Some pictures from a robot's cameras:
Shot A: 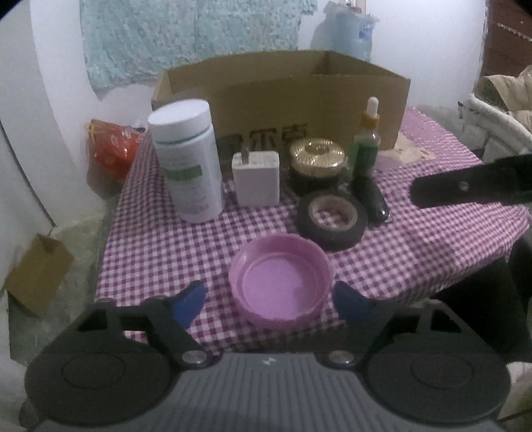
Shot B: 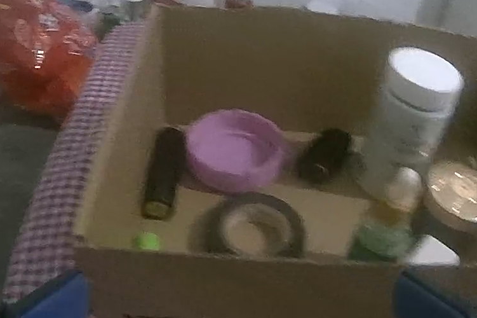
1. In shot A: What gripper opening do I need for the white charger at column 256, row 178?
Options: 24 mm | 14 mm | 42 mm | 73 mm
42 mm
